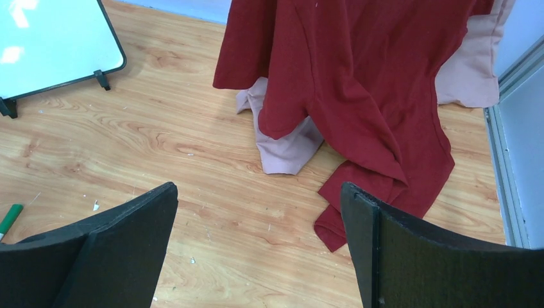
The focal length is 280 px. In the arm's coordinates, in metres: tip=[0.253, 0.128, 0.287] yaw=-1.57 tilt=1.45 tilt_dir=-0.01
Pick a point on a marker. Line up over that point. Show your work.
Marker: at (14, 212)
Spot straight below the gripper: (254, 275)
Error right in the picture ≈ -0.347 m
Error up in the picture ≈ 0.078 m
Picture right, in the arm's axes = (cos(yaw), sin(yaw)) = (cos(-1.57), sin(-1.57)) = (0.001, -1.000)
Picture up, in the arm's axes = (-sin(yaw), cos(yaw)) = (1.000, 0.001)
Move = error right × picture right + error up × picture up = -0.347 × (0.001, -1.000) + 0.078 × (1.000, 0.001) = (0.078, 0.347) m
New position = tip + move = (0.253, 0.128) + (0.078, 0.347) = (0.331, 0.475) m
Distance to move = √(0.078² + 0.347²) = 0.356 m
Lined up already (within 0.02 m)? 0.356 ≥ 0.02, so no
